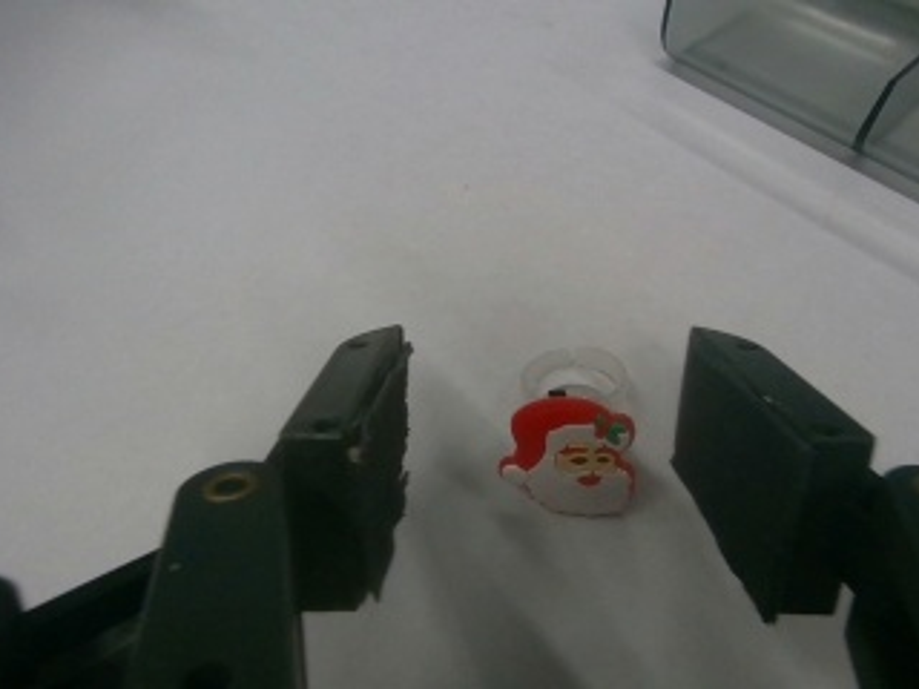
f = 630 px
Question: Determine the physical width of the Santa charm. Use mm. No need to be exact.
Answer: Something like 21 mm.

